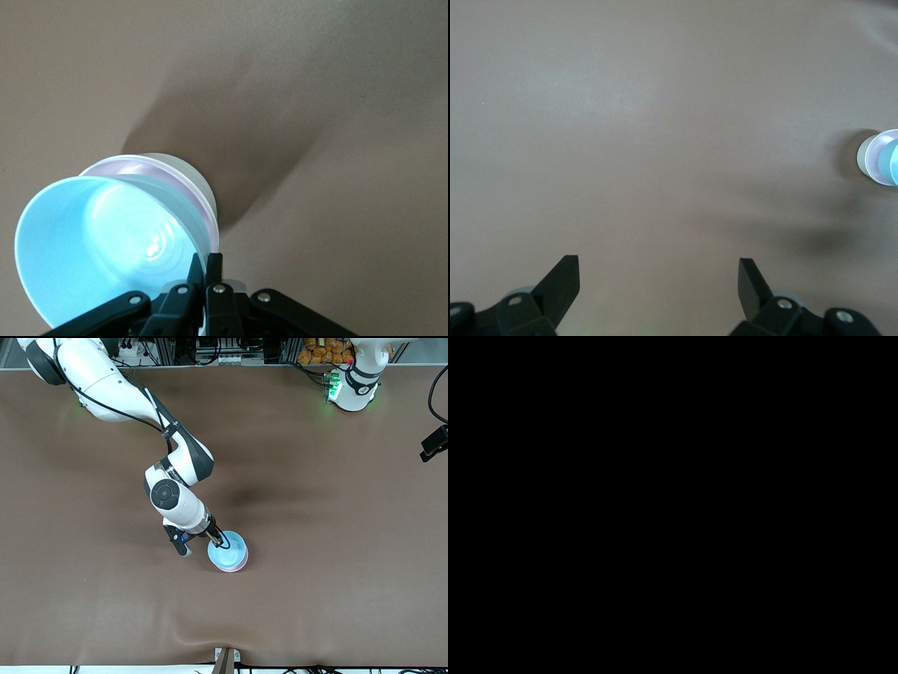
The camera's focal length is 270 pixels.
Prompt: Estimate the camera's range to the white bowl at (193, 178). (Unit: millimetres) Just the number.
Response: 209

Prompt: Estimate the camera's range to the blue bowl at (91, 260). (Unit: millimetres) Just the number.
Response: 197

Prompt: Estimate the camera's range to the point at (90, 169). (Unit: millimetres) Just the number.
Response: 216

Prompt: Estimate the camera's range to the point at (402, 282). (Unit: millimetres) Just the number.
Response: 231

Prompt: Estimate the camera's range to the point at (427, 254). (Unit: millimetres) Just the number.
Response: 218

Prompt: Estimate the camera's range to the point at (228, 239). (Unit: millimetres) Just the number.
Response: 249

Prompt: Straight-line distance, the point at (402, 282) to the blue bowl at (91, 260)? (Unit: millimetres) Just the number.
Response: 254

Prompt: Is the point at (144, 141) more than 500mm from where the picture was taken?
Response: No

